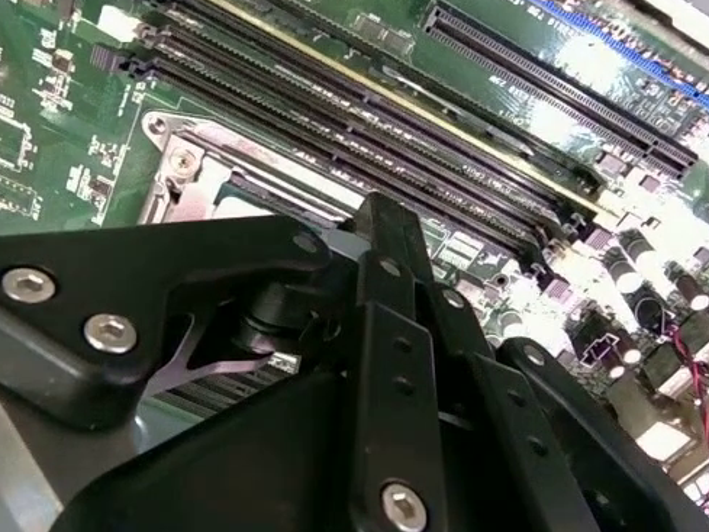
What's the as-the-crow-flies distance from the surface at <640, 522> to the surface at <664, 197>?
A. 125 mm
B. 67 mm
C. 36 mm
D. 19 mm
A.
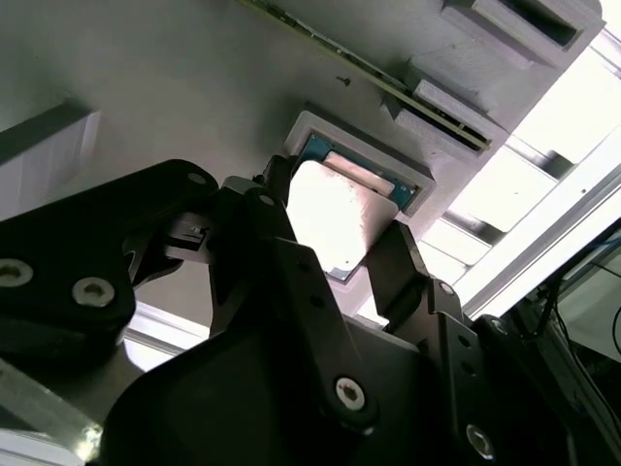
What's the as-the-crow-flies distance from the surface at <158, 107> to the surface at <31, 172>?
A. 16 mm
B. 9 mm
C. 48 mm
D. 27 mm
C.
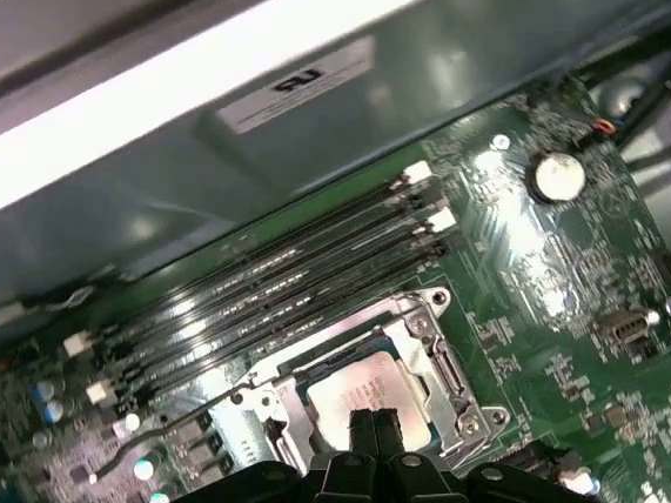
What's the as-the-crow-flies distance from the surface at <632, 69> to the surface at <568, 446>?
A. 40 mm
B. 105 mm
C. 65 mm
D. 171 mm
D.
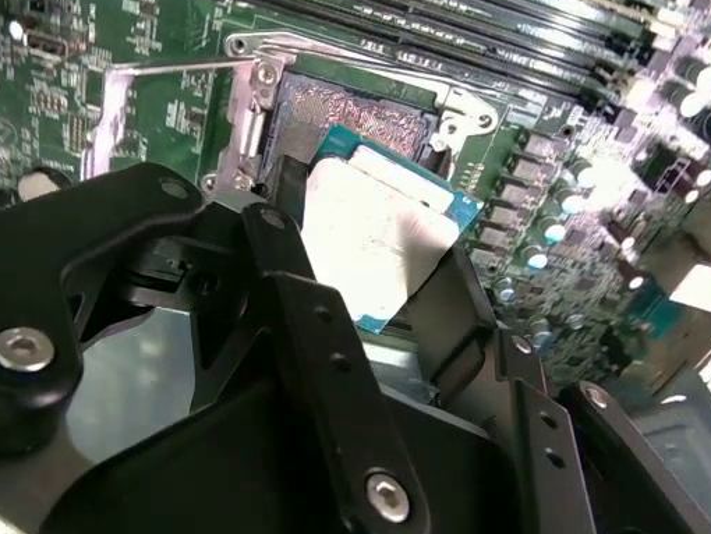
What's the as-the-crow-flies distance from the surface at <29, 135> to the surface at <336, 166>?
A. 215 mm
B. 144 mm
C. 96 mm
B.
